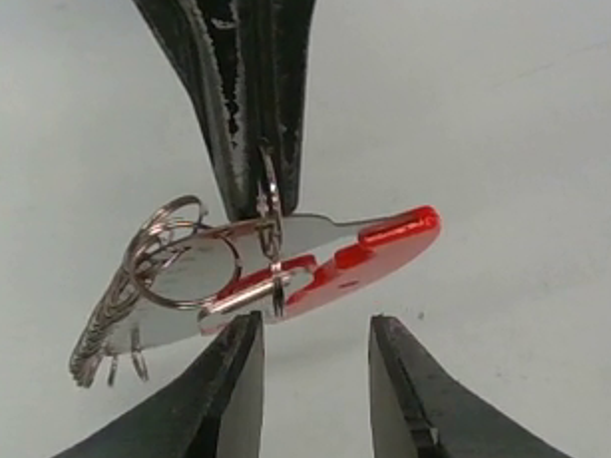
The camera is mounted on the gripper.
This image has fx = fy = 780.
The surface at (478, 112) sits 0.490 m from the camera.
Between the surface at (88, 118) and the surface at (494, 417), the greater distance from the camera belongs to the surface at (88, 118).
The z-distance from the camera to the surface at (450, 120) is 0.482 m.
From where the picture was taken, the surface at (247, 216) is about 0.171 m away.
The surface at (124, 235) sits 0.406 m from the camera.
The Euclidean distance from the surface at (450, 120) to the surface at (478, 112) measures 0.022 m.
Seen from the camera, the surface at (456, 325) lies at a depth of 0.440 m.
